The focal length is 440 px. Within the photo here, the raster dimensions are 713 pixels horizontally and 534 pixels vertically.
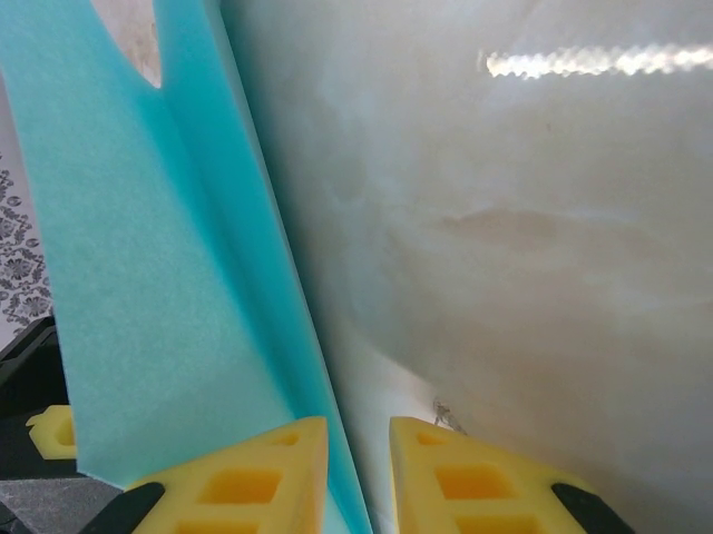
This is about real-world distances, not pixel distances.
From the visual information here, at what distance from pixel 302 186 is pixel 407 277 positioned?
3.6 cm

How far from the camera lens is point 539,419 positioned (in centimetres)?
7.5

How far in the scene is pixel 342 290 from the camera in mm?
109

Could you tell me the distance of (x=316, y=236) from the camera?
0.11m

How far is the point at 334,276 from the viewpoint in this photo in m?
0.11

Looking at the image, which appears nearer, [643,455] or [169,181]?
[643,455]

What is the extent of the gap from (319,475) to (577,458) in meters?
0.04

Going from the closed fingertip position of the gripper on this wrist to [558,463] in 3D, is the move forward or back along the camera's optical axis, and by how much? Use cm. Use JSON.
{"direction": "back", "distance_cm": 1.8}

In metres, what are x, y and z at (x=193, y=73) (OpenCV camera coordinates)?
(-0.036, -0.043, 0.094)

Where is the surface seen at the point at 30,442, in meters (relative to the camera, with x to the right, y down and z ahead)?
(-0.089, 0.046, 0.118)

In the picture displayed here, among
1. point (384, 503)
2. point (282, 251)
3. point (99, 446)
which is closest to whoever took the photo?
point (99, 446)

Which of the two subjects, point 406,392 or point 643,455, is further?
point 406,392

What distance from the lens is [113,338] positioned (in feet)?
0.27

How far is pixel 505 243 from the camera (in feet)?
0.22

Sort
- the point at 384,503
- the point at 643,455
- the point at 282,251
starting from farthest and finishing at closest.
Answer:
the point at 384,503
the point at 282,251
the point at 643,455

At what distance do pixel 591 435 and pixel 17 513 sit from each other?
0.421 feet

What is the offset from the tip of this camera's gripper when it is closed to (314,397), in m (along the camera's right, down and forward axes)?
(-0.012, -0.003, 0.020)

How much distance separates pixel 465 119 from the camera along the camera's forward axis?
2.58 inches

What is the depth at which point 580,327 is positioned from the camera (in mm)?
63

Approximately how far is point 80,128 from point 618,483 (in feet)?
0.36

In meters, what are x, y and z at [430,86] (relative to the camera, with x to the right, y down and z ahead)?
(0.011, -0.029, 0.068)

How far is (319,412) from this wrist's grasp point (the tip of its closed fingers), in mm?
24

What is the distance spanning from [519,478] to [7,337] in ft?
2.40

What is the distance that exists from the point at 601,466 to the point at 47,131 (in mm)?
110

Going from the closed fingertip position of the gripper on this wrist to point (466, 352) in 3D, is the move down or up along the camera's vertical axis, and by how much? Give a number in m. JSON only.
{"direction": "up", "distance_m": 0.020}

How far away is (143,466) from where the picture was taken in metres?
0.09

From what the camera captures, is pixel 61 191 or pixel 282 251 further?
pixel 282 251
